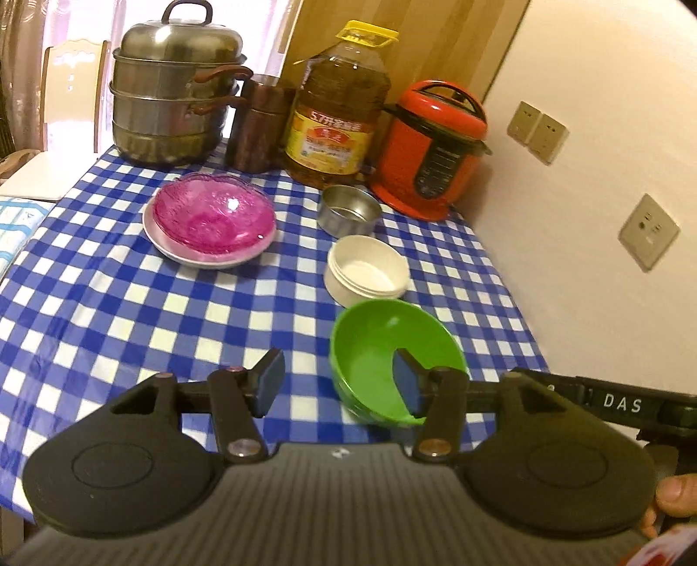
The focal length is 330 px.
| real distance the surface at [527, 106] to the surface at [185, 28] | 28.4 in |
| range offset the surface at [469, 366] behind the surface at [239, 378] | 13.2 in |
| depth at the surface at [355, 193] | 23.7 in |
